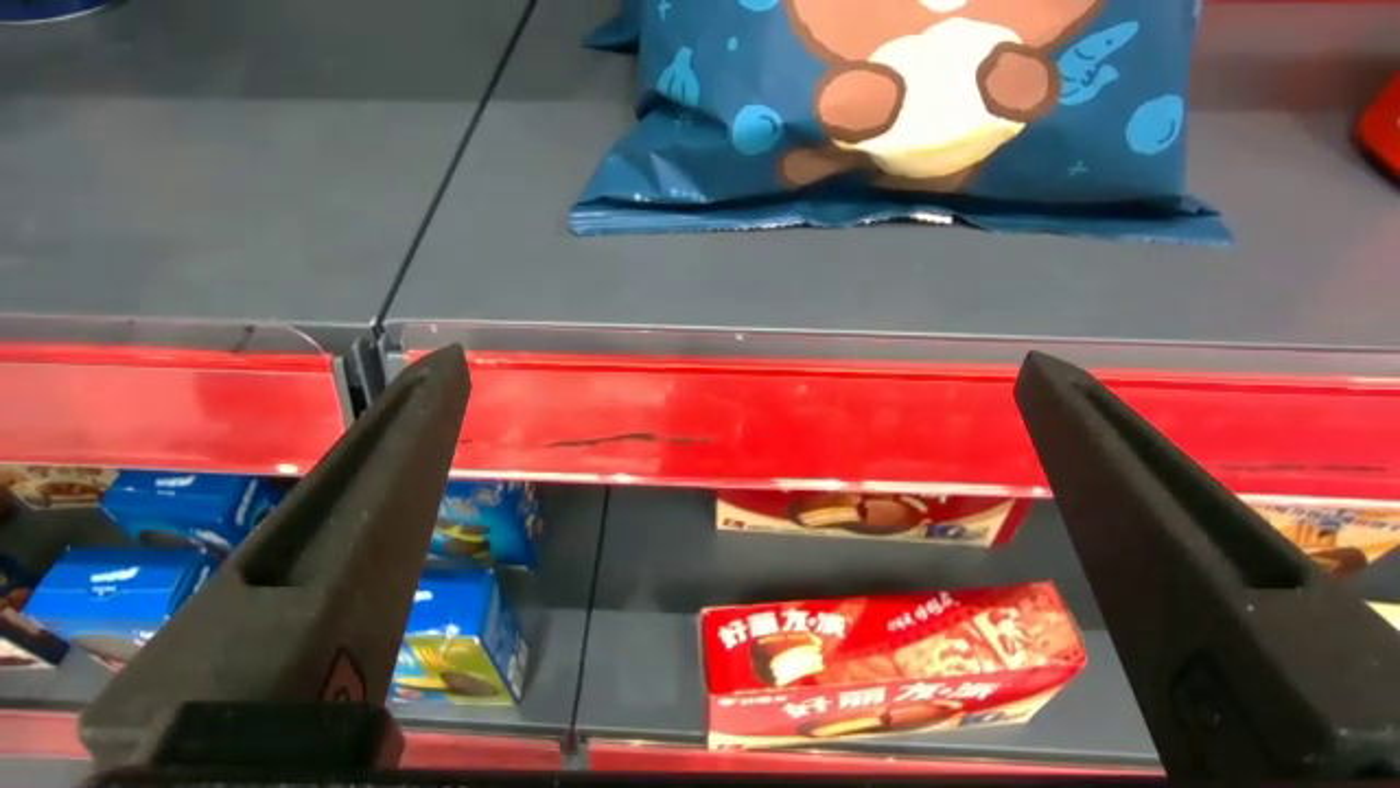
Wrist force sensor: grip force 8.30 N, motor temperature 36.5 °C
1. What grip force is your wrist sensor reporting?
The reported grip force is 8.30 N.
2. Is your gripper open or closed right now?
My gripper is open.
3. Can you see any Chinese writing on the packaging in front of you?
Yes, there is Chinese writing on a red box on the lower shelf.
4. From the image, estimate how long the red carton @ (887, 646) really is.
25 cm
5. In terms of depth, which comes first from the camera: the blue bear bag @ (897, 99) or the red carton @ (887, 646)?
The blue bear bag
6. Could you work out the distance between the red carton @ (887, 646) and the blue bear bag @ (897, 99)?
37 cm
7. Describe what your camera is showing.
Two dark gripper jaws are in front of grey store shelves with red front strips, holding a blue snack bag with a cartoon animal above and red and blue snack boxes below.
